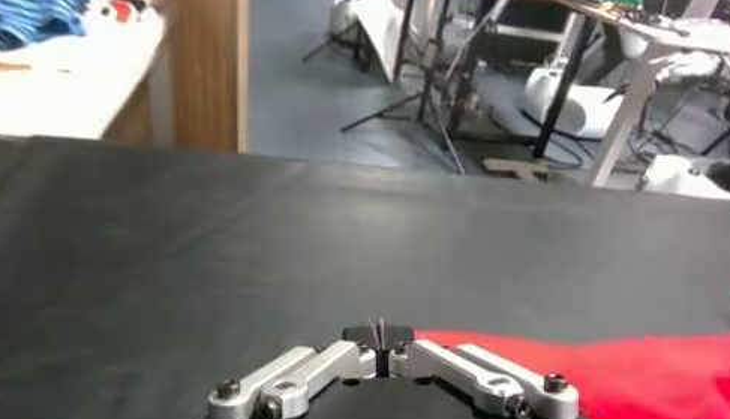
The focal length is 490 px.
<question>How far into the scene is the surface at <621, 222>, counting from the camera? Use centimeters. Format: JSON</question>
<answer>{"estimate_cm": 47.4}</answer>
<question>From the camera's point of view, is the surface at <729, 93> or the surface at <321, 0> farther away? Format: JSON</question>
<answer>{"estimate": "surface at <321, 0>"}</answer>
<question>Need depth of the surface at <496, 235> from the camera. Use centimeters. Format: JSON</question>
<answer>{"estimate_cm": 42.0}</answer>
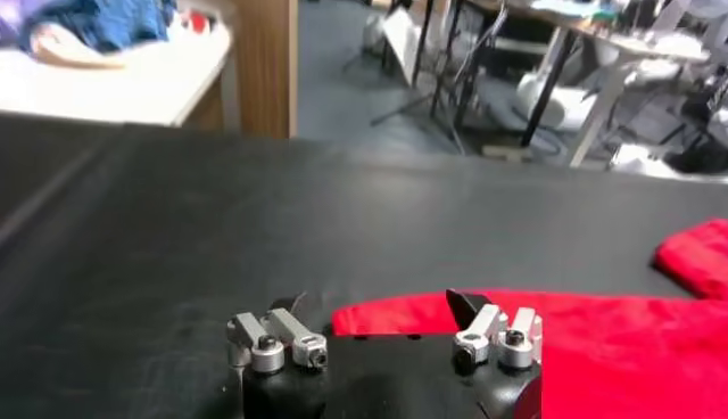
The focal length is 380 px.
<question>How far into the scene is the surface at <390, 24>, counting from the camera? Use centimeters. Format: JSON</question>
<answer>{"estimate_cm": 280.6}</answer>
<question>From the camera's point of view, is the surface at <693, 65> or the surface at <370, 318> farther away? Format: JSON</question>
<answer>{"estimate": "surface at <693, 65>"}</answer>
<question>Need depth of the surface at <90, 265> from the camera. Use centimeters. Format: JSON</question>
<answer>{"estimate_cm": 26.0}</answer>
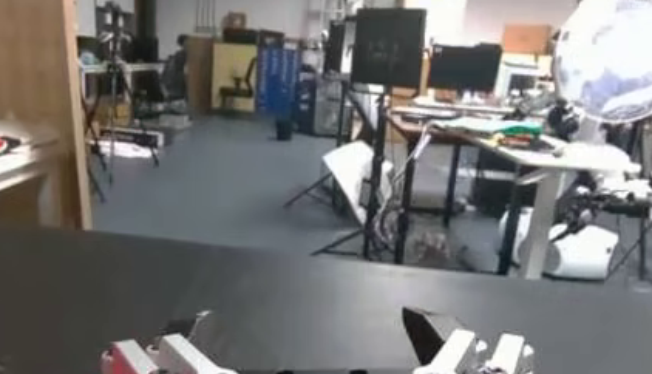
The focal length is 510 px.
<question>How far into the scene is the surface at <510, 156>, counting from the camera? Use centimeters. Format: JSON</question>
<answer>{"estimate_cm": 153.0}</answer>
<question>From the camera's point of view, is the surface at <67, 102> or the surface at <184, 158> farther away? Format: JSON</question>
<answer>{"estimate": "surface at <184, 158>"}</answer>
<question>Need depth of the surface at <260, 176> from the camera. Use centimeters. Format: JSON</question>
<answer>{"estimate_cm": 429.0}</answer>
